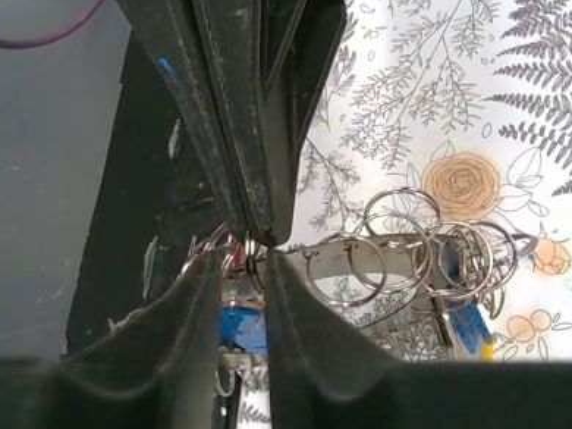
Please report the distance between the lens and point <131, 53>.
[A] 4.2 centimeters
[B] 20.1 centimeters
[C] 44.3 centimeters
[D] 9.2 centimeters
[C] 44.3 centimeters
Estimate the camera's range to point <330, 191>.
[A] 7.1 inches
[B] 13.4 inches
[B] 13.4 inches
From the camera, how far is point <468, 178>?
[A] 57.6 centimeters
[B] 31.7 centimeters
[B] 31.7 centimeters
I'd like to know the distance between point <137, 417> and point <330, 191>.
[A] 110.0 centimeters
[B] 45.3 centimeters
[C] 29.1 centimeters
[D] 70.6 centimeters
[C] 29.1 centimeters
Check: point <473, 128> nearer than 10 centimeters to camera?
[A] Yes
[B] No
[B] No
